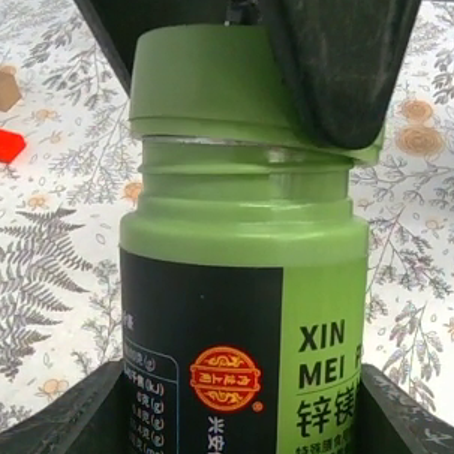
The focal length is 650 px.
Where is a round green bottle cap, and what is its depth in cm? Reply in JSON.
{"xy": [207, 87], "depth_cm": 10.3}
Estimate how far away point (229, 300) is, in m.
0.108
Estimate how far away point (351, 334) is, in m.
0.120
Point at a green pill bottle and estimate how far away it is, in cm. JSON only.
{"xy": [243, 231], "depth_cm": 10.6}
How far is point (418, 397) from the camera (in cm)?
39.9
